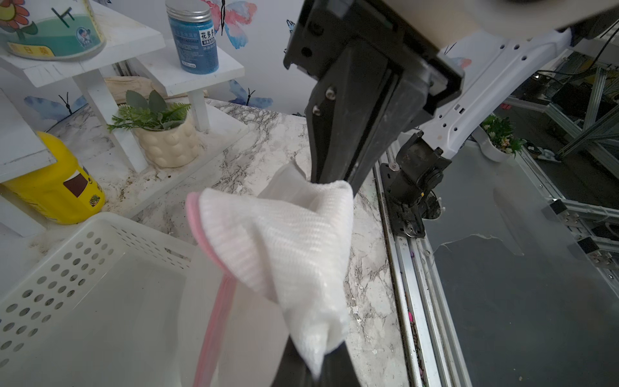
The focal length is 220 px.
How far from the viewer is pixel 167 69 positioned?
14.55 inches

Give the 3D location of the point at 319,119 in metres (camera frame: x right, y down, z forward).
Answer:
(0.004, -0.045, 0.133)

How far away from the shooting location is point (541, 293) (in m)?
0.442

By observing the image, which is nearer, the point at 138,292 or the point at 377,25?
the point at 377,25

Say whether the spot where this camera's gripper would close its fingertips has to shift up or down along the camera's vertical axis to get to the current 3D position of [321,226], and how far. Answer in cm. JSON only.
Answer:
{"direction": "up", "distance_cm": 4.0}

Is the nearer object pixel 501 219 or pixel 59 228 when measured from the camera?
pixel 59 228

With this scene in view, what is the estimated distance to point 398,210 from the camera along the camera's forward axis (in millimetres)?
483

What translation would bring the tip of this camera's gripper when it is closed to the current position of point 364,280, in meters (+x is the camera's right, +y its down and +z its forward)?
(0.093, 0.088, 0.294)

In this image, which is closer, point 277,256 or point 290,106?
point 277,256

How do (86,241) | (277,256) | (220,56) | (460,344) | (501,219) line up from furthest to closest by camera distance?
(501,219) > (220,56) > (460,344) > (86,241) > (277,256)

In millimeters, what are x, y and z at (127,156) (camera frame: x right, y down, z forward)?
(-325, -68, 380)

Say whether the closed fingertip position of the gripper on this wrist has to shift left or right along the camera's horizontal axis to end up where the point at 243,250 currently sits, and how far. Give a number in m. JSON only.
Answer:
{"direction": "left", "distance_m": 0.024}

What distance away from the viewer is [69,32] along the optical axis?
211 millimetres

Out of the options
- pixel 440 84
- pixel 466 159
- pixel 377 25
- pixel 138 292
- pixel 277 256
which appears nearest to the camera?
pixel 277 256

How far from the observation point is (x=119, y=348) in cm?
26.9

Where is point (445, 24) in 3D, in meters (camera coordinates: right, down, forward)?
(0.060, -0.074, 0.099)

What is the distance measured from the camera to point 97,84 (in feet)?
0.978

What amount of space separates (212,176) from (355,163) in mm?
419

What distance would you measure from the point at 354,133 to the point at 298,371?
90mm

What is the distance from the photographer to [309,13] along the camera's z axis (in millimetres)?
106

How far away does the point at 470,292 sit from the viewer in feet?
1.354

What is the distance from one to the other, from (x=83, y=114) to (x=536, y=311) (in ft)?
3.359

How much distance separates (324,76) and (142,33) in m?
0.305

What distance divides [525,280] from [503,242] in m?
0.082

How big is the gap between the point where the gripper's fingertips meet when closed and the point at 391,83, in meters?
0.109

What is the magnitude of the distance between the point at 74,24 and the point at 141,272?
0.942 feet

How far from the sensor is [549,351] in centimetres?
37.5
